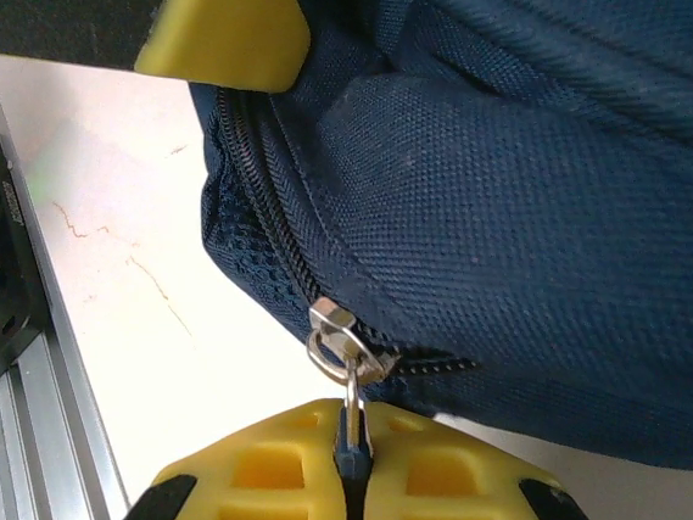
### Distance of the point at <487, 290> from the lens, in cm?
In this image, the depth of the point at <487, 290> is roughly 5.6 centimetres.

### Between the point at <256, 177> and the point at <630, 363>, which is nearer the lens?
Out of the point at <630, 363> and the point at <256, 177>, closest to the camera is the point at <630, 363>.

### How far away does the point at <368, 189> sit from the point where this was shot, in cm?
As far as I can tell, the point at <368, 189> is 7.3 centimetres from the camera.

### Using depth, how far is the point at <487, 290> from the point at <55, 10>, in cm?
The distance of the point at <487, 290> from the point at <55, 10> is about 7.5 centimetres.

### The point at <256, 177> from the point at <238, 331>, distance, in cm?
A straight line from the point at <256, 177> to the point at <238, 331> would be 10.0 centimetres long.

### Where along the depth axis is the point at <151, 195>, counting from the camera, in cm?
In this image, the depth of the point at <151, 195> is roughly 23.3 centimetres.

